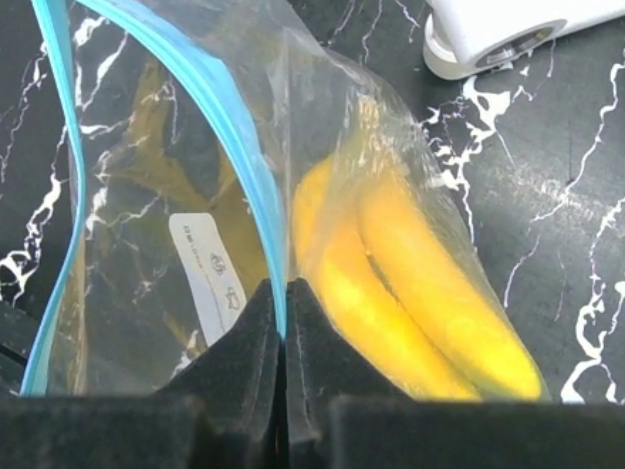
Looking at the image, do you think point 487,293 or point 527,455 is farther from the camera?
point 487,293

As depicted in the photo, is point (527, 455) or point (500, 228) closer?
point (527, 455)

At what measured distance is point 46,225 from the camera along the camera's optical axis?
0.398m

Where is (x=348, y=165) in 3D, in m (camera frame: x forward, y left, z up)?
(0.218, -0.013, 0.025)

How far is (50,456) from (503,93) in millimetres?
354

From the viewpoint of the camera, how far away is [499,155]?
0.352 meters

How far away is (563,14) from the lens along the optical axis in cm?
19.8

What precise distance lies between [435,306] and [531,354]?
0.153 metres

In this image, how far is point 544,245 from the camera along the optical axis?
34.8 centimetres

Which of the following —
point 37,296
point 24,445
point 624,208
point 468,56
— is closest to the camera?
point 24,445

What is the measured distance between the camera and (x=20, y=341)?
0.403m

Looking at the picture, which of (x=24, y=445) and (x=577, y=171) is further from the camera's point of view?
(x=577, y=171)

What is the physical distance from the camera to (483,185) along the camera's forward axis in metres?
0.354

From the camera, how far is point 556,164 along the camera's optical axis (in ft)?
1.139

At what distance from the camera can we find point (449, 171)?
0.357 metres

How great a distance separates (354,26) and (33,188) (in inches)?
9.15

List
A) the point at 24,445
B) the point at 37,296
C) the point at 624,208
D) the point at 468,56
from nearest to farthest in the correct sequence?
the point at 24,445
the point at 468,56
the point at 624,208
the point at 37,296

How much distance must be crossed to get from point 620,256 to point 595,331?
4.3 cm

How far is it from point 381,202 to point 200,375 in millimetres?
150

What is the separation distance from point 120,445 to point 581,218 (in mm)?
351

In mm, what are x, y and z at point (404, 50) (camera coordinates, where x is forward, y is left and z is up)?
(361, -54, 109)

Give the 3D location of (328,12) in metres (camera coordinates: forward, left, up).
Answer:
(0.367, -0.010, 0.135)

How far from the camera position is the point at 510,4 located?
0.196 meters
